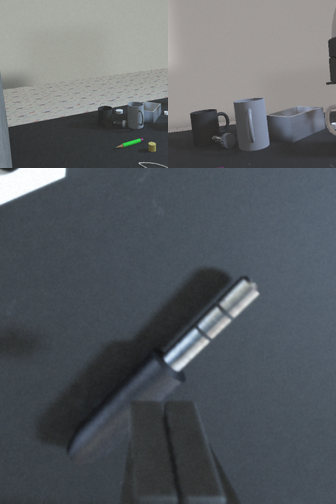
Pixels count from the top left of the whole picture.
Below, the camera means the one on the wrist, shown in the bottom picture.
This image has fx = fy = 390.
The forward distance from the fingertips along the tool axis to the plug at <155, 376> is 0.7 inches.
